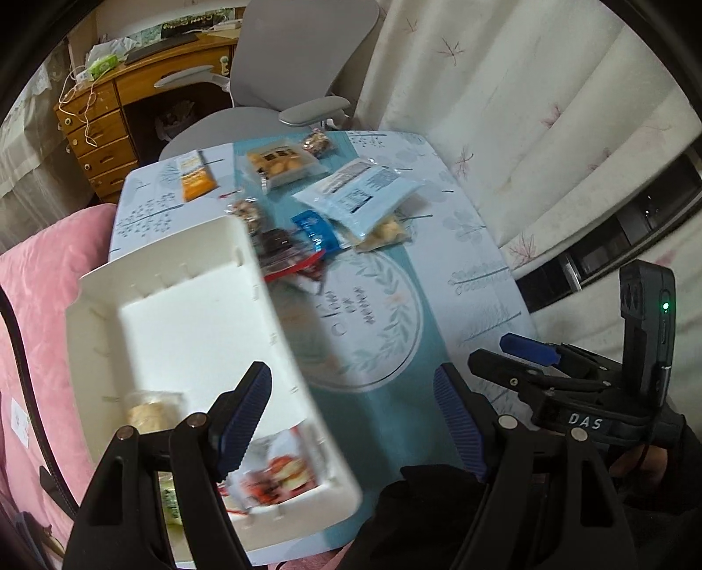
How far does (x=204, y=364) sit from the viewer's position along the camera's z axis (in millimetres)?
274

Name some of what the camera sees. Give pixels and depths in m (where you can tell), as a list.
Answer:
- white organiser box (184, 325): 0.285 m
- grey chair (299, 66)
- orange bar (195, 178): 0.351 m
- curtain (505, 88)
- pale blue pouch (360, 195): 0.353 m
- dark wrappers (281, 248): 0.325 m

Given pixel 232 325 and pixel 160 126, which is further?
pixel 160 126

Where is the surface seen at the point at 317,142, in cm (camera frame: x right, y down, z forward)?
(-5.7, -27.2, 41.7)

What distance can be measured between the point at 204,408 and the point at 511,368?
29.8 centimetres

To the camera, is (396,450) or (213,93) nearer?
(396,450)

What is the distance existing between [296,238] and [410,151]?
34.7 centimetres

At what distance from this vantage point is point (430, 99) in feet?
1.47

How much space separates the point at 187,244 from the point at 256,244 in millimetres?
93

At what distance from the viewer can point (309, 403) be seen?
0.674 feet

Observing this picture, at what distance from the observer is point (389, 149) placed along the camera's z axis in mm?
497

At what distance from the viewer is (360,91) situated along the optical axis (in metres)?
0.59

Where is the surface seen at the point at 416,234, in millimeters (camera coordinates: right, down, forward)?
(105, -100, 415)

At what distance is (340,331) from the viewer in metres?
0.33

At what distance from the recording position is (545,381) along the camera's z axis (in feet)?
0.40

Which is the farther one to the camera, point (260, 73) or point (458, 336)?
point (260, 73)

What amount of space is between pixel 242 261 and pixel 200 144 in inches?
24.76

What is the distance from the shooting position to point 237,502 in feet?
0.67
